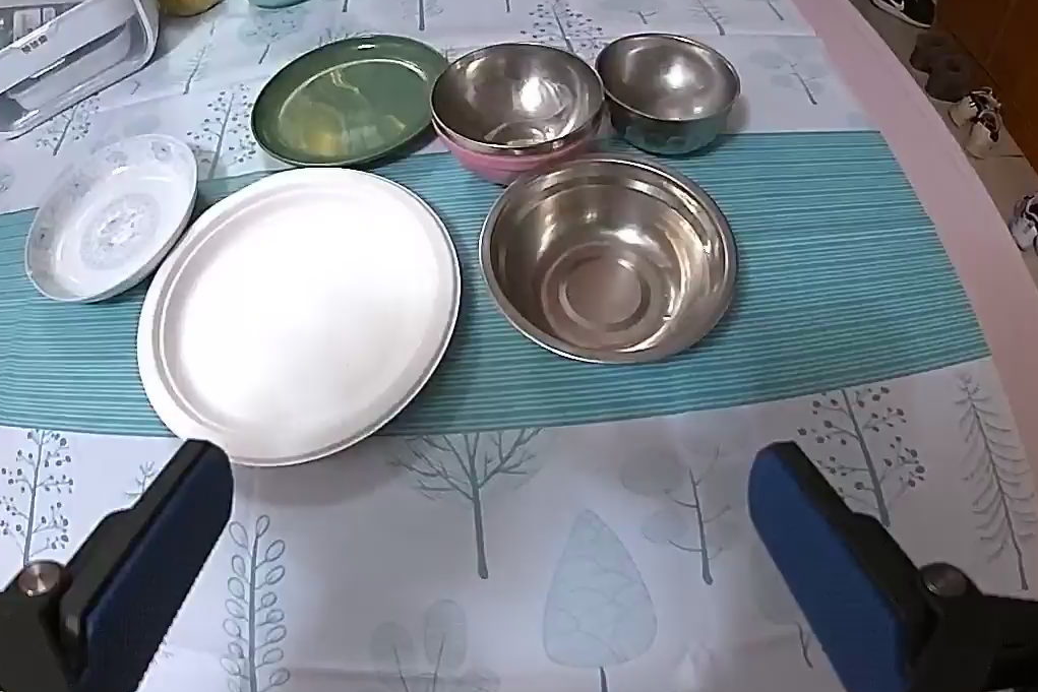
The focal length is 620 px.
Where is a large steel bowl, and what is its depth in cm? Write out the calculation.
Position in the image: (611, 257)
Edges: (479, 258), (736, 258)
Size in the image = 736 − 479 = 257 px
Real size ≈ 15.0 cm
Distance from the camera = focal length × real size / size in the image = 620 × 15.0 / 257 = 36.2 cm
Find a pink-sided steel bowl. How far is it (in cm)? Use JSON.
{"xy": [516, 110], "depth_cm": 44.7}
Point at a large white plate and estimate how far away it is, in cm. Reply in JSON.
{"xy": [301, 313], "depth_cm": 39.9}
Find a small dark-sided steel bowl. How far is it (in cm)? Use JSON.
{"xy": [669, 91], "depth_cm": 45.6}
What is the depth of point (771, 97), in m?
0.498
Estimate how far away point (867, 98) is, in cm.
49.3
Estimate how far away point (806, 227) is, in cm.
41.2
